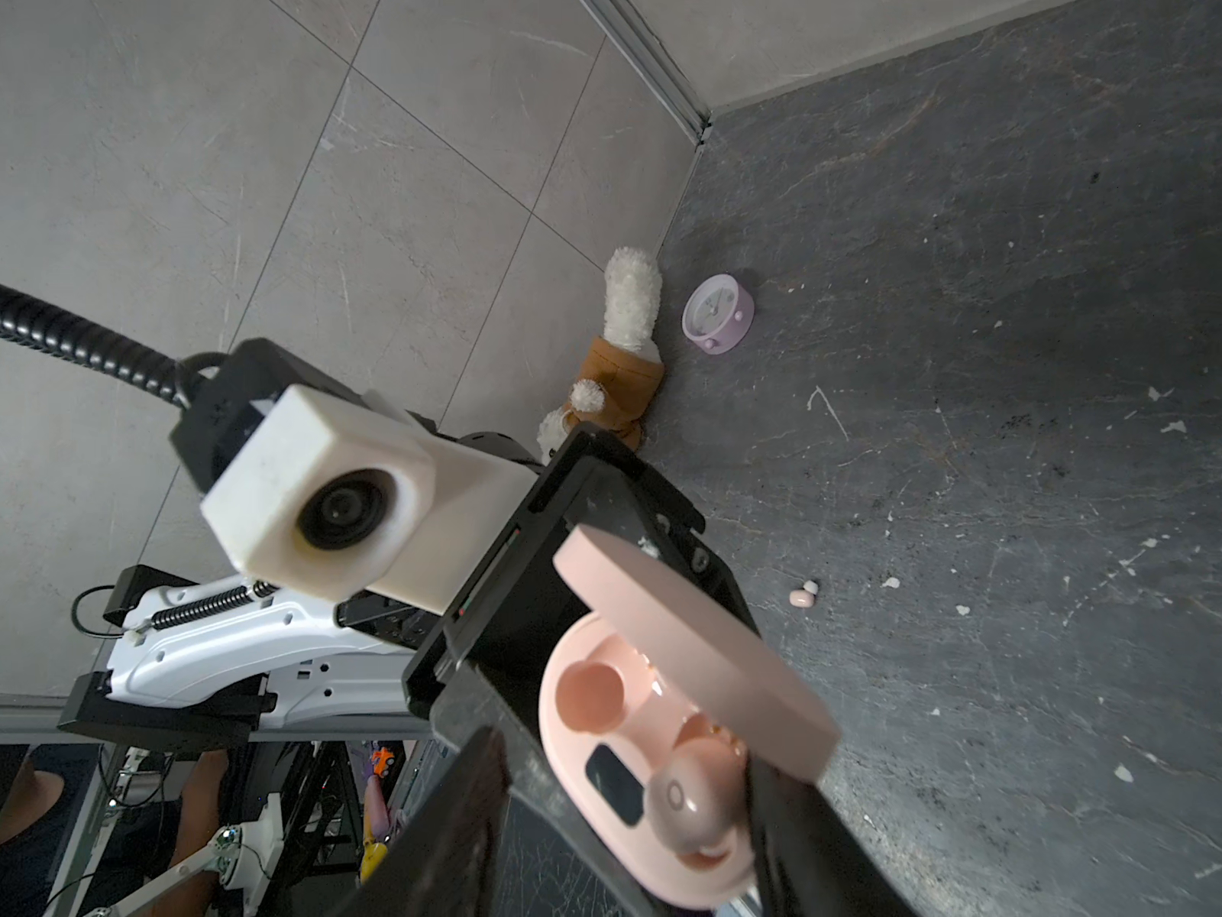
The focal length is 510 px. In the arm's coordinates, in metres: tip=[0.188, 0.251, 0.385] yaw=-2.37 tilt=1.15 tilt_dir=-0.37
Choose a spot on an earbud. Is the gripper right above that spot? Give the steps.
Earbud: at (697, 788)
Spot straight below the gripper: (660, 754)
Gap right in the picture ≈ 0.008 m
Gap up in the picture ≈ -0.005 m
Picture right, in the arm's axes = (cos(yaw), sin(yaw)) = (cos(-2.37), sin(-2.37)) = (-0.717, -0.697)
Picture up, in the arm's axes = (-sin(yaw), cos(yaw)) = (0.697, -0.717)
Move = gap right × picture right + gap up × picture up = 0.008 × (-0.717, -0.697) + (-0.005) × (0.697, -0.717) = (-0.009, -0.002) m
New position = tip + move = (0.188, 0.251) + (-0.009, -0.002) = (0.179, 0.249) m
Length of the move = √((-0.009)² + (-0.002)²) = 0.009 m
Lined up (within 0.02 m)? 0.009 < 0.02, so yes
